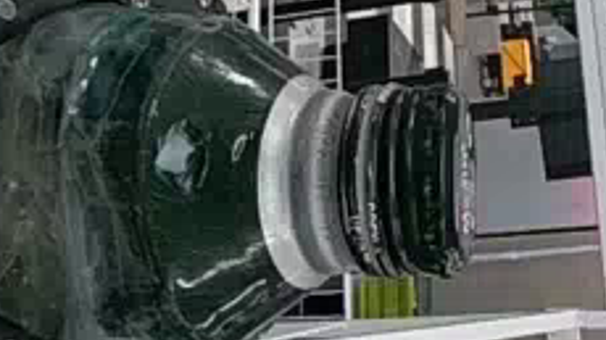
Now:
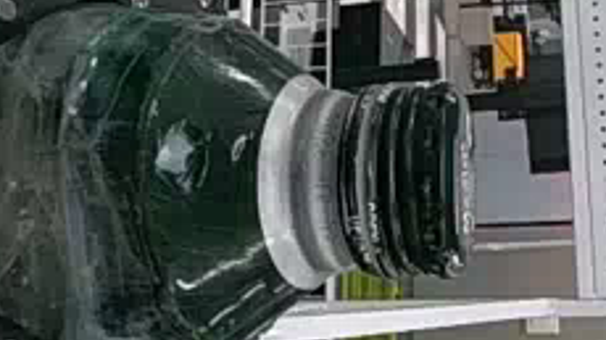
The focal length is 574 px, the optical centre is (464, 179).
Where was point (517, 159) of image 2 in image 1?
[532, 166]
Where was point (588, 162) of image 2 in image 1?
out of view
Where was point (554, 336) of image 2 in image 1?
out of view
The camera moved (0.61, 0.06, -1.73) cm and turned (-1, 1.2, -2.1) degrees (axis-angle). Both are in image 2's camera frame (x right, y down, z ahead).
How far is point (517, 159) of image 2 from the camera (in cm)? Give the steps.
Match in image 1: (532, 166)
Lens distortion: small
Corrected for the turn = (532, 166) rotated by (1, -1.2, 2.1) degrees = (520, 158)
Disparity in x = 520 - 517 = 3 px, too small to triangulate
Estimated depth: about 229.6 cm
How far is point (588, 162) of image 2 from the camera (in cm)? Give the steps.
Match in image 1: out of view, so can't triangulate
Estimated depth: about 53.9 cm
